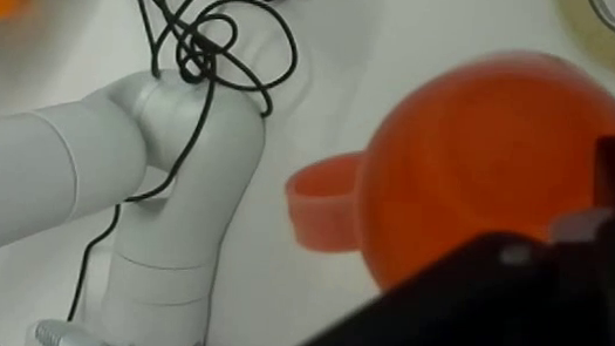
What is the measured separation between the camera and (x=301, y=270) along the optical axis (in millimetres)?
610

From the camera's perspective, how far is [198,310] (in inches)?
24.66

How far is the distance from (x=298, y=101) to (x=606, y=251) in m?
0.489

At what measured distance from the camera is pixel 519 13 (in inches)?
19.91

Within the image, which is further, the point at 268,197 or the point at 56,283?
the point at 56,283

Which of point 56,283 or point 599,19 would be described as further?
point 56,283

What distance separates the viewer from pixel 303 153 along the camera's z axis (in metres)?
0.600

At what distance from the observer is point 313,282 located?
23.87 inches

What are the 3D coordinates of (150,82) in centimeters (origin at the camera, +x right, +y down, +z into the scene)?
(-10.1, -6.0, 59.3)

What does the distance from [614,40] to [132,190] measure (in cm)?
30.4

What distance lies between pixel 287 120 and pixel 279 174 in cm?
3.8

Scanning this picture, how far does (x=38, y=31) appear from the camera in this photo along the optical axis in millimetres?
736

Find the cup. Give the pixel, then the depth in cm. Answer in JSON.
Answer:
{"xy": [499, 164], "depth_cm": 16.9}

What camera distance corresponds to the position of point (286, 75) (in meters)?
0.599

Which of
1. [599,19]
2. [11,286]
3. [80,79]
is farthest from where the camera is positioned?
[11,286]

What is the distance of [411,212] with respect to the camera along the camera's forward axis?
0.172 meters

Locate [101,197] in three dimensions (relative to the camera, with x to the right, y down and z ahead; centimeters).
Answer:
(-11.6, 1.3, 53.5)

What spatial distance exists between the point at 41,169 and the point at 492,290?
1.370 feet
